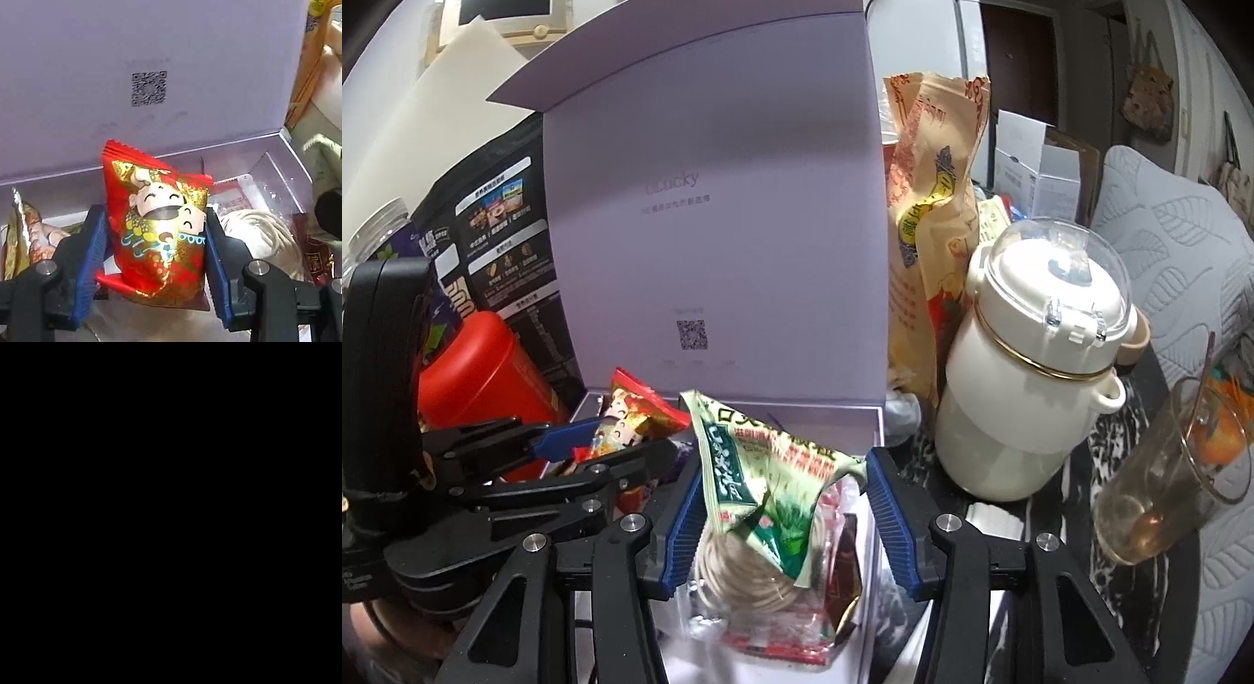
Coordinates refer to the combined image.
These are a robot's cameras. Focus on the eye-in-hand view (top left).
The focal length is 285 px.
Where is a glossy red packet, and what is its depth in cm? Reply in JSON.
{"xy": [158, 234], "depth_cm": 9.3}
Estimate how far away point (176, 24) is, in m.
0.13
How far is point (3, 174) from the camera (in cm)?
14.3
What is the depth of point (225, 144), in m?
0.19
